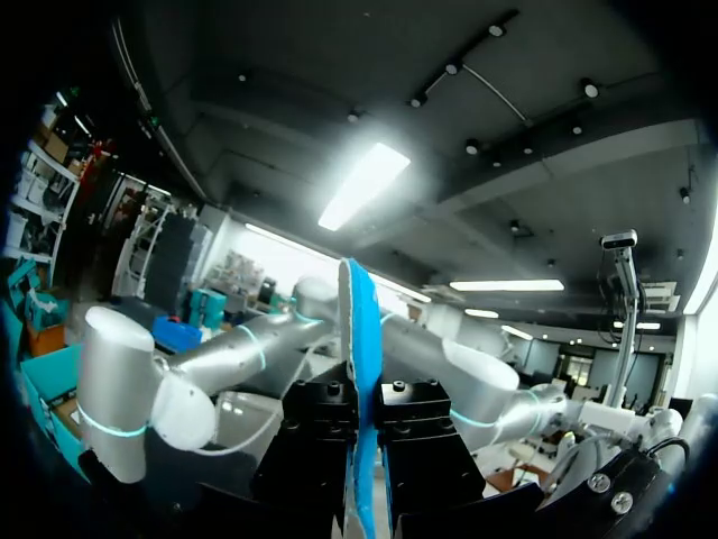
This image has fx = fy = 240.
**Question:** I want to know how far the surface at (x=461, y=99) is from the camera. Answer in a sentence.
**Answer:** The surface at (x=461, y=99) lies at roughly 1.49 m from the camera.

**Question:** Depth to the surface at (x=199, y=111), please. Answer in a sentence.
**Answer:** The z-distance from the camera to the surface at (x=199, y=111) is 2.25 m.

**Question:** Tell me how far into the scene the surface at (x=561, y=226) sits, measured from the camera. Answer in a sentence.
**Answer:** From the look of it, the surface at (x=561, y=226) is 2.28 m from the camera.

**Question:** the surface at (x=272, y=121) or the surface at (x=563, y=277) nearer to camera
Answer in a sentence.
**Answer:** The nearer to the camera, of the surface at (x=272, y=121) and the surface at (x=563, y=277), is the surface at (x=272, y=121).

**Question:** How far is the surface at (x=517, y=198) from me, looking through this camera? Answer in a sentence.
**Answer:** The range from the camera to the surface at (x=517, y=198) is 2.32 m.

